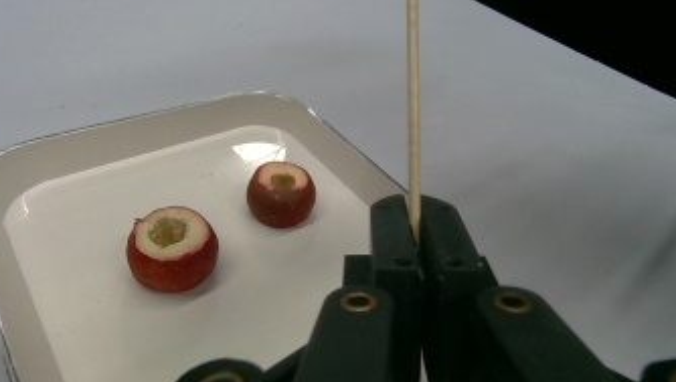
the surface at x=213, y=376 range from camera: 2.3 inches
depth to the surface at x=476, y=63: 14.4 inches
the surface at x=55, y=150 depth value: 7.8 inches
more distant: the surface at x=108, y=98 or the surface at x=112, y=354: the surface at x=108, y=98
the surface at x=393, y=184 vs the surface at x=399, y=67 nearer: the surface at x=393, y=184
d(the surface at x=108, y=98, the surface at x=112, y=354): 6.5 inches
